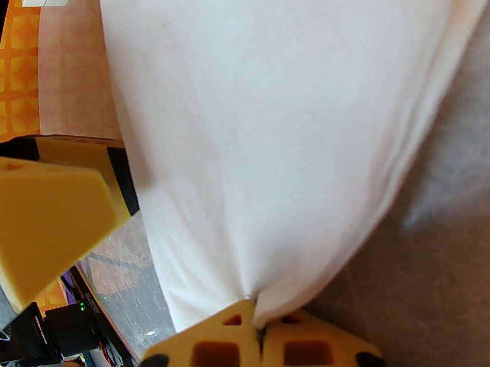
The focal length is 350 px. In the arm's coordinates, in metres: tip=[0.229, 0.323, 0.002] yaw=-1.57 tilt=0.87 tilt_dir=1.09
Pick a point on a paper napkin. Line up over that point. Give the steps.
Paper napkin: at (271, 96)
Spot straight below the gripper: (272, 300)
Gap right in the picture: about 0.008 m
Gap up in the picture: about 0.058 m
Picture right, in the arm's axes = (cos(yaw), sin(yaw)) = (cos(-1.57), sin(-1.57)) = (0.001, -1.000)
Picture up, in the arm's axes = (-sin(yaw), cos(yaw)) = (1.000, 0.001)
Move = gap right * picture right + gap up * picture up = 0.008 * (0.001, -1.000) + 0.058 * (1.000, 0.001) = (0.058, -0.008) m
New position = tip + move = (0.229, 0.323) + (0.058, -0.008) = (0.287, 0.315) m
Distance to move = sqrt(0.058^2 + (-0.008)^2) = 0.059 m
Already lined up (within 0.02 m)? 0.059 >= 0.02, so no
